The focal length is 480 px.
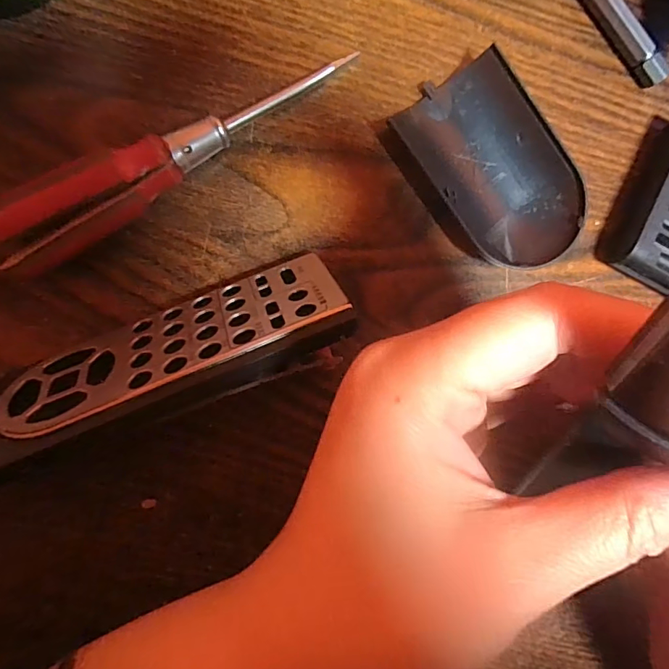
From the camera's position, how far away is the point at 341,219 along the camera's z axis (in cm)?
18.4

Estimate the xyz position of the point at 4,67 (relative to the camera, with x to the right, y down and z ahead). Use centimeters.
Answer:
(-11.4, -9.3, 16.4)

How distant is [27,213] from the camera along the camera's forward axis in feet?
0.469

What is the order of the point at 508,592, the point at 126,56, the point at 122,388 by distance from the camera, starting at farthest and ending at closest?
the point at 126,56, the point at 122,388, the point at 508,592

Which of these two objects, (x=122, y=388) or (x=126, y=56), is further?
(x=126, y=56)

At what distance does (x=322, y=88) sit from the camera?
0.179 metres

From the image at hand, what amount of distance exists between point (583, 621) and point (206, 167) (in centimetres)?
23.7

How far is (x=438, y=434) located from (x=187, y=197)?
127 mm

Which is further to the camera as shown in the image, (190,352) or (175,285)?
(175,285)

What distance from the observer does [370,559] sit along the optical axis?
0.097m

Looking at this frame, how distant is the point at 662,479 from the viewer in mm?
99

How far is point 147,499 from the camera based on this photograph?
181 mm

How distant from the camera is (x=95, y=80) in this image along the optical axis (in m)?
0.169

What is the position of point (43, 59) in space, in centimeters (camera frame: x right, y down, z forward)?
(-10.2, -9.7, 16.6)

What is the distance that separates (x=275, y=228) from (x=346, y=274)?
32mm

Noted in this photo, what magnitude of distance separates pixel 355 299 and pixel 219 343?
6.1 cm

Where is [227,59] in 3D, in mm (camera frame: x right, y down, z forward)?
(-39, -102, 173)

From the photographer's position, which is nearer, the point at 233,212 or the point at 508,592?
the point at 508,592

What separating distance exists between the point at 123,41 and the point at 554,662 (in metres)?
0.296

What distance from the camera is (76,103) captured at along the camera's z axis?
0.550ft

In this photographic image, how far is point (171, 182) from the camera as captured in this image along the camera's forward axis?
162 mm

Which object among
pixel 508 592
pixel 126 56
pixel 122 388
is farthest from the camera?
pixel 126 56

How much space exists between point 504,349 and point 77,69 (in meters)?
0.173
